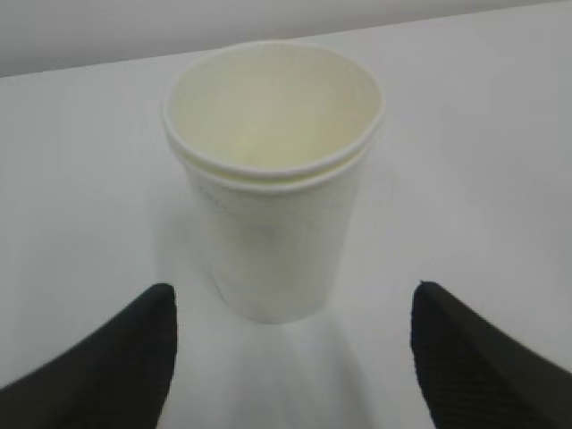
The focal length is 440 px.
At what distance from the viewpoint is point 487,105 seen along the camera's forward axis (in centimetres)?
29.4

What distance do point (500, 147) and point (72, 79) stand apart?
289 millimetres

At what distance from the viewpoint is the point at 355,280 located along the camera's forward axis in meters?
0.187

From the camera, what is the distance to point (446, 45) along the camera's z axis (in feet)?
1.204

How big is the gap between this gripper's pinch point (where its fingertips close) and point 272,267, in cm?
2.5

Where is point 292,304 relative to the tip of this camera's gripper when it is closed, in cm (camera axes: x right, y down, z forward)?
(0.0, 0.3, 4.1)

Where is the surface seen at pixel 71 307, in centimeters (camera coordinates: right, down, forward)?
(-8.5, 4.3, 17.6)

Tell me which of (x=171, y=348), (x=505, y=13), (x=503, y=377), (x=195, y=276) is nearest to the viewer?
(x=503, y=377)

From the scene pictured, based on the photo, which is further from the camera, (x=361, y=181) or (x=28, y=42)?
(x=28, y=42)

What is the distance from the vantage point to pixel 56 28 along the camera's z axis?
0.332 m

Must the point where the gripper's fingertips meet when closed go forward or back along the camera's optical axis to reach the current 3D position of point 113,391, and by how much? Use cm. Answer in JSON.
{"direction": "back", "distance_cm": 3.7}

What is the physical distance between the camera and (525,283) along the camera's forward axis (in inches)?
7.31

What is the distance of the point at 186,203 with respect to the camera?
22.2 centimetres

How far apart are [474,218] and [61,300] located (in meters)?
0.188

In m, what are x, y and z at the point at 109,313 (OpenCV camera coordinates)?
(-0.070, 0.045, 0.175)

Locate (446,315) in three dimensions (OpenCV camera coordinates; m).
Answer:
(0.035, 0.025, 0.097)

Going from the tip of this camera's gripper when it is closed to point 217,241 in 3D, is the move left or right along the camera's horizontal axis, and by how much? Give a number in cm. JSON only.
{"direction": "left", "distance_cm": 2.5}

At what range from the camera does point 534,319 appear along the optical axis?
6.81 inches

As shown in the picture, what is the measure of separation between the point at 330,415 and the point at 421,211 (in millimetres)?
111

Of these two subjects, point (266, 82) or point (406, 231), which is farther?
point (406, 231)

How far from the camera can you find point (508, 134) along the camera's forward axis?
10.58 inches

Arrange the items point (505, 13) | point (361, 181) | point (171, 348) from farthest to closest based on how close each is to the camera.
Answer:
point (505, 13)
point (361, 181)
point (171, 348)

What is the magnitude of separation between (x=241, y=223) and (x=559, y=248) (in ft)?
0.514

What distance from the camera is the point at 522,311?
0.176 metres

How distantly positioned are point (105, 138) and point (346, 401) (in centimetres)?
20.1

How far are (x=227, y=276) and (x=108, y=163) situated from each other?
0.419 feet
